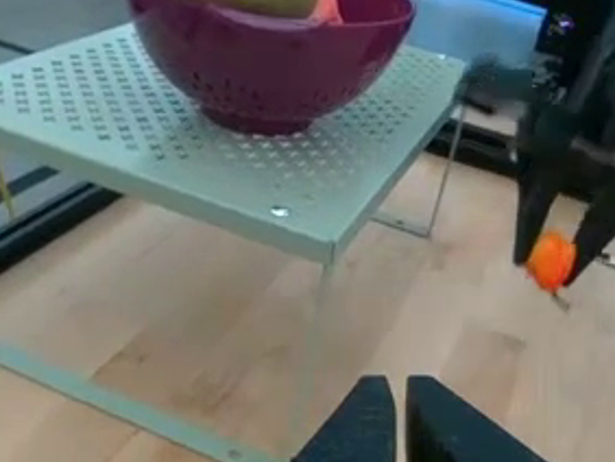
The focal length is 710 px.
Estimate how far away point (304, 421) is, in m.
0.419
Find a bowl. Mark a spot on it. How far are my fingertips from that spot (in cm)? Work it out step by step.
Where the fingertips would meet: at (393, 400), depth ≈ 11.0 cm
Bowl: at (267, 70), depth ≈ 31.5 cm
Ahead = object depth − fingertip depth = 31.5 − 11.0 = 20.5 cm
Right of the fingertips ≈ -3.7 cm
Down from the fingertips ≈ -11.1 cm
Distance = √(ahead² + right² + down²) = √(20.5² + (-3.7)² + (-11.1)²) = 23.6 cm
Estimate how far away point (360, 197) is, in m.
0.336
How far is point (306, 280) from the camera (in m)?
0.538
